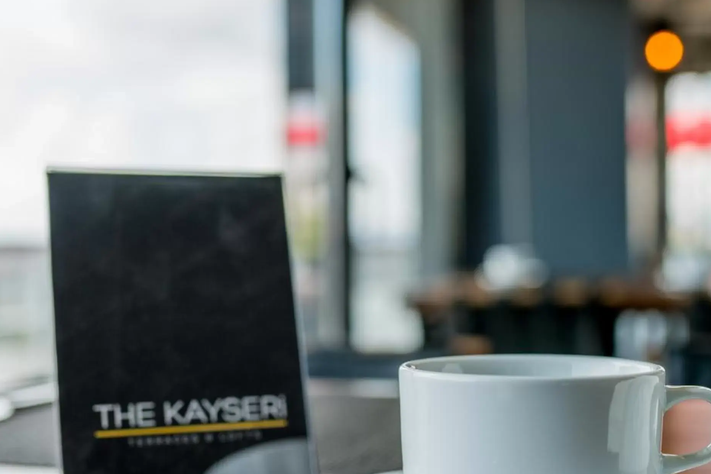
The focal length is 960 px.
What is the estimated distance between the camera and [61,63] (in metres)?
3.75

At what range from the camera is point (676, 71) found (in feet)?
31.9

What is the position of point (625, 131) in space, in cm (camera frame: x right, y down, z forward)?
(150, -58, 533)

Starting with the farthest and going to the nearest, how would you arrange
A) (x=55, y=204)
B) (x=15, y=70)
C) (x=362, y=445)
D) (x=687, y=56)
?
(x=687, y=56), (x=15, y=70), (x=362, y=445), (x=55, y=204)

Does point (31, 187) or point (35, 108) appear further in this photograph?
point (35, 108)

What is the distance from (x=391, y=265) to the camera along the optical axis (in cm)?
445

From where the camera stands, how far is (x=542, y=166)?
5.44 metres

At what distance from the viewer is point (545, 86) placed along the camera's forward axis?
5454 mm

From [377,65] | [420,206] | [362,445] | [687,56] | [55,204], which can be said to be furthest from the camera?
[687,56]

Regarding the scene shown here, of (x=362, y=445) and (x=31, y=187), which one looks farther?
(x=31, y=187)

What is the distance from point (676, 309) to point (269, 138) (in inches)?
65.0

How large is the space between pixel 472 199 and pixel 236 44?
2.45m

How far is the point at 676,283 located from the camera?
5.36 metres

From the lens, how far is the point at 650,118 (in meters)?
9.41

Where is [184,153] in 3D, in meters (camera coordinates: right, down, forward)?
(-0.68, -0.33, 3.88)

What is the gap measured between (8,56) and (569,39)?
10.3 ft

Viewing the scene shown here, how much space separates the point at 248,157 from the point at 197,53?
19.9 inches

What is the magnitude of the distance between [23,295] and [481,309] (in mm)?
1815

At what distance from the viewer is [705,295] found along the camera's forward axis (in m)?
3.77

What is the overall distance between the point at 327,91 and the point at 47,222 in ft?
10.1

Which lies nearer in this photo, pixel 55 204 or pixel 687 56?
pixel 55 204

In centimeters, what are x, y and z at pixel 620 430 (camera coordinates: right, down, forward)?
(11, 8, 39)

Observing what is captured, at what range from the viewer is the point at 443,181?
554 centimetres
